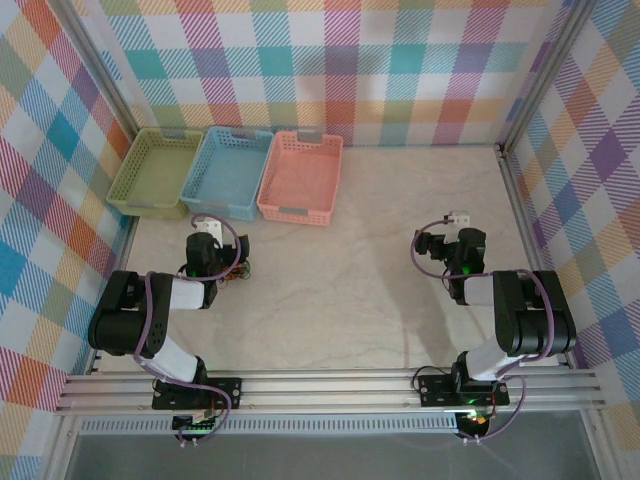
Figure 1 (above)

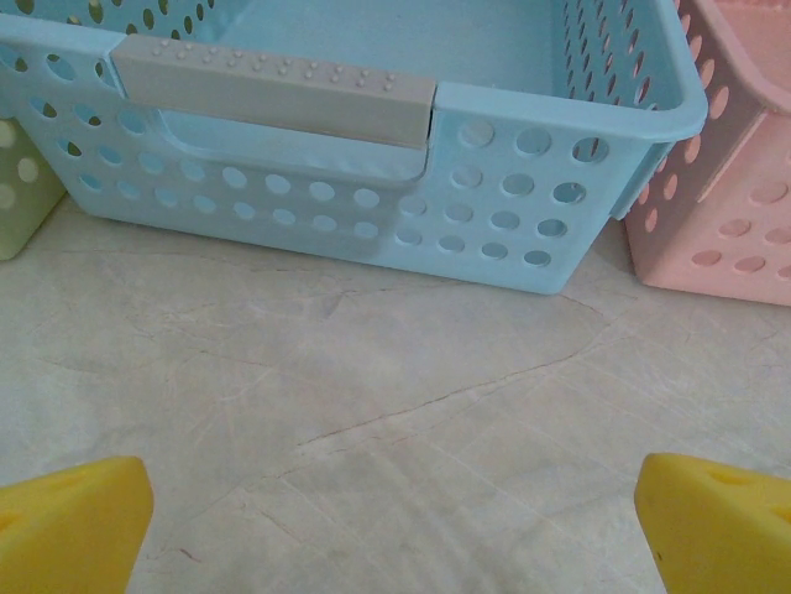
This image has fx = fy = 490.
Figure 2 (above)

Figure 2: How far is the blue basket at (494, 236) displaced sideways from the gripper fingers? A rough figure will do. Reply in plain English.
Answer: Measured sideways from the fingers, the position of the blue basket at (494, 236) is 3 cm right.
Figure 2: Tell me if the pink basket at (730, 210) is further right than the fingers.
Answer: yes
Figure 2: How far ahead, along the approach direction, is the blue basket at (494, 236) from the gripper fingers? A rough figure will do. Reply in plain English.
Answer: Ignoring sideways offset, the blue basket at (494, 236) is ahead of the fingertips along the approach axis by 8 cm.
